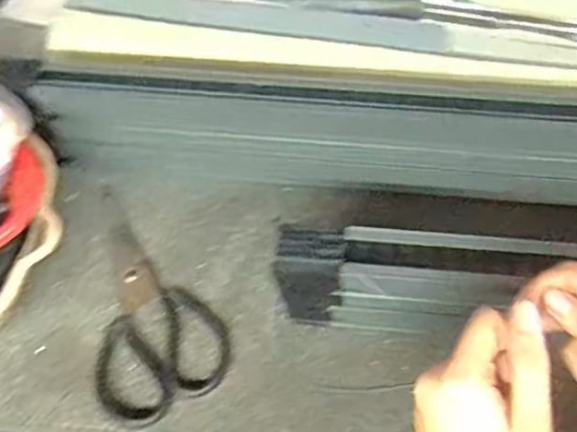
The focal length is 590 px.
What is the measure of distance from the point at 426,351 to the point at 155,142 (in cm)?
29.4

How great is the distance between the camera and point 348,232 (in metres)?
0.394

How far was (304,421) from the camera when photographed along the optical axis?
432 mm

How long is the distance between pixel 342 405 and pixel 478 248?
15.9 cm

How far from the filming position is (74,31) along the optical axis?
24.44 inches

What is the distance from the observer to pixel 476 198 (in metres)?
0.513

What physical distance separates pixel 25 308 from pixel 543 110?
445 millimetres

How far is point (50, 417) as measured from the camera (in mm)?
463

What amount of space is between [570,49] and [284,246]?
0.373 meters

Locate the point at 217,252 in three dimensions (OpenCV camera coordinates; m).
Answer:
(-0.059, 0.032, 0.519)

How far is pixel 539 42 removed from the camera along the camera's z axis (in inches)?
22.18

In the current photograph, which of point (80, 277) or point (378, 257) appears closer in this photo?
point (378, 257)

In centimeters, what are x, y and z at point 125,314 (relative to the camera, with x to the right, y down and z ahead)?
(-12.9, 8.0, 49.0)

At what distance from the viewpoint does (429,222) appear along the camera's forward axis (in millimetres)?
530

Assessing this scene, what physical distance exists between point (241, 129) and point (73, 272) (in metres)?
0.186

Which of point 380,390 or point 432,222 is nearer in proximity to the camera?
point 380,390

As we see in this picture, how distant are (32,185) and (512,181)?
385 millimetres

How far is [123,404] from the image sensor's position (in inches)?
18.07

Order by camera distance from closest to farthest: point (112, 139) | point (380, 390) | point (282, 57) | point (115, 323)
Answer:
point (380, 390)
point (115, 323)
point (112, 139)
point (282, 57)

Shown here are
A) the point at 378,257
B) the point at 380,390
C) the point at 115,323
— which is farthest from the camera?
the point at 115,323

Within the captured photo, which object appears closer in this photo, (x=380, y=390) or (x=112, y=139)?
(x=380, y=390)

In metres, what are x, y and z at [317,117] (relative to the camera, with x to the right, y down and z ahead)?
(0.025, -0.079, 0.486)

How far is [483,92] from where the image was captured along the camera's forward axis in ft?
1.502
